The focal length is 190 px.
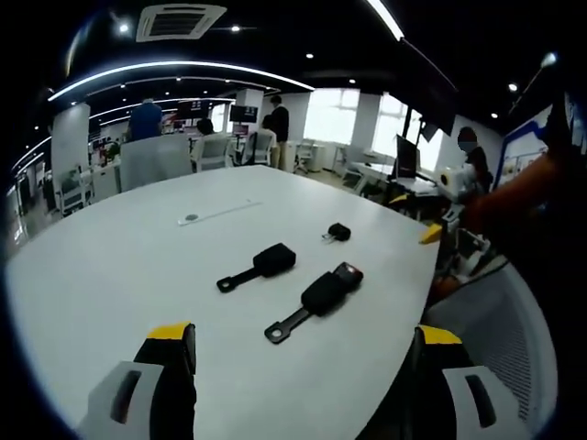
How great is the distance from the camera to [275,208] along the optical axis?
61.3 centimetres

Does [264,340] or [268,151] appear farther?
[268,151]

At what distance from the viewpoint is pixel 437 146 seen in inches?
113.86

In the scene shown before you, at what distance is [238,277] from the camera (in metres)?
0.324

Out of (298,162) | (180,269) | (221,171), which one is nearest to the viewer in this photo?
(180,269)

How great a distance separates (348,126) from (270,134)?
2.481 m

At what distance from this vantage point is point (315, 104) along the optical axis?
439.2cm

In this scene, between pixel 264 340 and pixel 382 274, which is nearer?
pixel 264 340

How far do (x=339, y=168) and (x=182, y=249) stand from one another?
4614 millimetres

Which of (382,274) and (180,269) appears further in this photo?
(382,274)

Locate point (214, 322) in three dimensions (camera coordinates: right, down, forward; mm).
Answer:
(-130, 130, 244)

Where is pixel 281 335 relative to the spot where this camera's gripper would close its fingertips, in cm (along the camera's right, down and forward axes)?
(-3.3, 8.2, 12.5)

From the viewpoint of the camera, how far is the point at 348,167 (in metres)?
2.248

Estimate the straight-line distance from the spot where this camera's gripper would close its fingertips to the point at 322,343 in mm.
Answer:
160

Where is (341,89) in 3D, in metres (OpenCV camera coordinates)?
(0.989, -3.651, 3.822)

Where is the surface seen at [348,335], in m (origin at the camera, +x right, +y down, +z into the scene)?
(0.068, 0.151, 0.255)

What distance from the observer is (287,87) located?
4505 mm

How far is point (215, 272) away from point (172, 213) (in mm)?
327

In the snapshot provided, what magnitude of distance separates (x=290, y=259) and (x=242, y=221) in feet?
0.728

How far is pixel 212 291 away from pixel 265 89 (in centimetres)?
640.6

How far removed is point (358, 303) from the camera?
1.031 feet

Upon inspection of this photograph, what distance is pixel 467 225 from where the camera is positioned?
294 millimetres

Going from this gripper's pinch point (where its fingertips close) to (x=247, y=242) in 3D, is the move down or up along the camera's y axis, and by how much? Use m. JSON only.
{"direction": "up", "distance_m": 0.040}

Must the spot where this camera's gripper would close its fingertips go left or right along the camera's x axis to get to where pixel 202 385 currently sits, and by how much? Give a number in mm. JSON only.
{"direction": "left", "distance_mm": 124}

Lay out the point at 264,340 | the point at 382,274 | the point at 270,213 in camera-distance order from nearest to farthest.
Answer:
the point at 264,340 < the point at 382,274 < the point at 270,213

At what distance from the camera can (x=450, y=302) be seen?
10.48 inches

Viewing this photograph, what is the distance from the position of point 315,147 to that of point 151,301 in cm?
453.6
